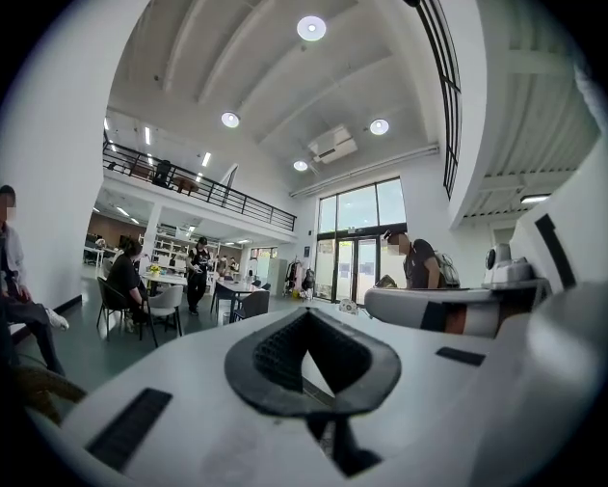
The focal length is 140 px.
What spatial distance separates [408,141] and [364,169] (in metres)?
1.682

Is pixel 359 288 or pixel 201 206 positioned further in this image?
pixel 359 288

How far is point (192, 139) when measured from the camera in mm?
3348

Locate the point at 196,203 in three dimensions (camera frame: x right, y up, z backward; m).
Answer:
(-2.844, 1.030, -3.258)

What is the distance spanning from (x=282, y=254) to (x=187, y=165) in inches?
223.83

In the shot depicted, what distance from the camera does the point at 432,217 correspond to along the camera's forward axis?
117.10 inches

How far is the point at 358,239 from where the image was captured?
15.047ft

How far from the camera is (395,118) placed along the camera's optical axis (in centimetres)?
291.3

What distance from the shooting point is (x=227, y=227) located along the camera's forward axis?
457.3 centimetres

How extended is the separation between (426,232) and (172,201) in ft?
21.059

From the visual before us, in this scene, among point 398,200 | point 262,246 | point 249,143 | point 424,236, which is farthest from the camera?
point 262,246

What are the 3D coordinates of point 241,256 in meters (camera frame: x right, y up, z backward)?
(-3.073, -0.624, -6.831)

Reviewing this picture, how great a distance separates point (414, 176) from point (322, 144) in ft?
9.390

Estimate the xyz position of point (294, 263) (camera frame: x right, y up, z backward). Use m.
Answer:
(-0.359, -0.755, -5.382)

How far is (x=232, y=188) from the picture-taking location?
14.848ft

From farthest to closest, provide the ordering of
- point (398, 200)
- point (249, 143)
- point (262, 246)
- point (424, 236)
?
point (262, 246) > point (249, 143) > point (398, 200) > point (424, 236)

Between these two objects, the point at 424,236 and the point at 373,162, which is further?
the point at 373,162

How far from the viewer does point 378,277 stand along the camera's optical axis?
395.8 cm

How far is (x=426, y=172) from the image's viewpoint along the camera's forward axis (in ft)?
10.267

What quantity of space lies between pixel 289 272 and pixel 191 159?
19.673 ft

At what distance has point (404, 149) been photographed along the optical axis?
342.6cm

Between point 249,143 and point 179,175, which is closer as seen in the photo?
point 179,175

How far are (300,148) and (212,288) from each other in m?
5.425
